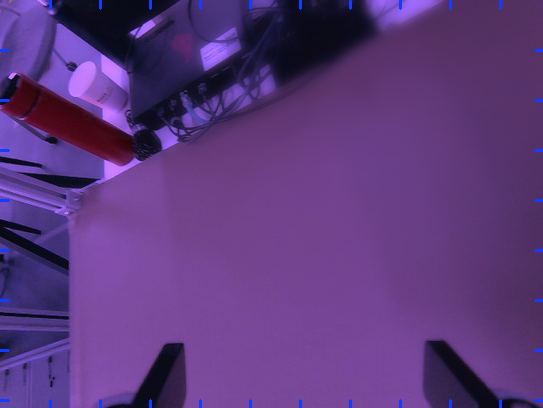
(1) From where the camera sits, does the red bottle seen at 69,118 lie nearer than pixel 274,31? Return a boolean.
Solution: False
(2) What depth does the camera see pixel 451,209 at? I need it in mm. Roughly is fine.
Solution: About 386 mm.
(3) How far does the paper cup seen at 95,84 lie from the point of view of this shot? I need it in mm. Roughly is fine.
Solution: About 771 mm.
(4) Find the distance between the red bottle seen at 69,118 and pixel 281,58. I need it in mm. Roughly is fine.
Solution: About 382 mm.
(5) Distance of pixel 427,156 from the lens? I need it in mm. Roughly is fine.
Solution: About 413 mm.
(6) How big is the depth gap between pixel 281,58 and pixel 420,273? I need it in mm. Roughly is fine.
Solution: About 217 mm.
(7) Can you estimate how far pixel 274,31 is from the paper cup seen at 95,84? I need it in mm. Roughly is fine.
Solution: About 393 mm.
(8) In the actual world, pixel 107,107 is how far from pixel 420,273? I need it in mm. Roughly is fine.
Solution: About 690 mm.
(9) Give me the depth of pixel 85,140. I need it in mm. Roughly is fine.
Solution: About 713 mm.
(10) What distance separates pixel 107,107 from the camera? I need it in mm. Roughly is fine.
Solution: About 803 mm.
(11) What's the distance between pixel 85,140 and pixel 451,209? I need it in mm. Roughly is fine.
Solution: About 620 mm.
